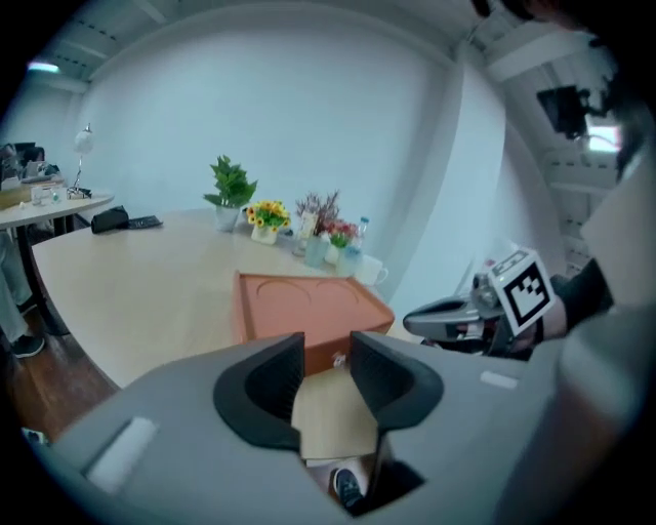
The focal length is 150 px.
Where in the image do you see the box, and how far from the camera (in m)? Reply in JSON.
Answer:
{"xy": [306, 307], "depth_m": 0.216}

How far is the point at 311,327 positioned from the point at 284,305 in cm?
4.9

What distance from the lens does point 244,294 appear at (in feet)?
0.63

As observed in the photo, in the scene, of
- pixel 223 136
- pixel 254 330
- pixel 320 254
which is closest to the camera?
pixel 254 330

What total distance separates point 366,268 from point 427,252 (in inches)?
24.56

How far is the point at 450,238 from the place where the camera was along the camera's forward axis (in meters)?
0.88

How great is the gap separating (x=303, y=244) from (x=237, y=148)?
93.1cm

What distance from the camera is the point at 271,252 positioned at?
1.756 ft

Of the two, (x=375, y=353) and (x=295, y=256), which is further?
(x=295, y=256)

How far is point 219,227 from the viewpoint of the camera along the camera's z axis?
0.55 meters

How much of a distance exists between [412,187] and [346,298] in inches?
44.10

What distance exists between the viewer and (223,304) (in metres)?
0.25

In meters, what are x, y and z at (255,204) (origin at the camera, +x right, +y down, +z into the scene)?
(-0.273, -0.214, 0.535)

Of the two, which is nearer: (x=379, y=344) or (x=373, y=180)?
(x=379, y=344)

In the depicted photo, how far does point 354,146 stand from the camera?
889mm

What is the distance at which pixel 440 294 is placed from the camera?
3.185ft

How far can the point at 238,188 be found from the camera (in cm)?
53.8

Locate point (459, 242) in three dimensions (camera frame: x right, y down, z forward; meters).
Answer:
(0.922, -0.131, 0.890)
